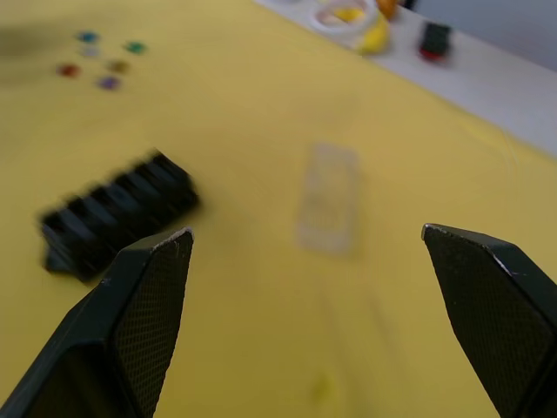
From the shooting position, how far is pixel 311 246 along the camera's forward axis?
22.7 centimetres

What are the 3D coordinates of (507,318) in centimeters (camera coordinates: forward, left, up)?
(6.6, -4.5, -2.1)

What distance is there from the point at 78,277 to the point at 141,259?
0.156 m

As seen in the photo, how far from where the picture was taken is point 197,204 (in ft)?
0.809

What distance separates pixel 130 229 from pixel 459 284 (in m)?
0.183

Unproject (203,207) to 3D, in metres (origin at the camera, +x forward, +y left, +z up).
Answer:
(0.247, 0.053, 0.000)

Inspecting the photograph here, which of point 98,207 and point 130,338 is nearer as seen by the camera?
point 130,338

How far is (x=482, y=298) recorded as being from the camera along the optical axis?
0.074 m

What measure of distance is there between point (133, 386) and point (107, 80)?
34.2 cm

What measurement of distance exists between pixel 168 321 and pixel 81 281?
153mm

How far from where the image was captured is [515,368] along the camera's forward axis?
64 millimetres

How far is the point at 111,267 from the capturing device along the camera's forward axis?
0.230 ft

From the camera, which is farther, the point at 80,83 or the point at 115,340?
the point at 80,83

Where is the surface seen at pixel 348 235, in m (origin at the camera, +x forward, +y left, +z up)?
(0.234, -0.048, -0.018)

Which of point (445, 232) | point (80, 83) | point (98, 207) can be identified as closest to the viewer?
point (445, 232)

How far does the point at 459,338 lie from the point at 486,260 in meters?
0.023

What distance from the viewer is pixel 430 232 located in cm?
10.1

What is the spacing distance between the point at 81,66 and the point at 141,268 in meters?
0.358

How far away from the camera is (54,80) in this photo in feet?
1.059

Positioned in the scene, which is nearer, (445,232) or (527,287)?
(527,287)

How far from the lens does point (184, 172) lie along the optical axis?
0.764 feet

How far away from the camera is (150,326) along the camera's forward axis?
69mm

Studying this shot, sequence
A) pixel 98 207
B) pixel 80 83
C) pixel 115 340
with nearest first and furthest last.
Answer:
pixel 115 340, pixel 98 207, pixel 80 83
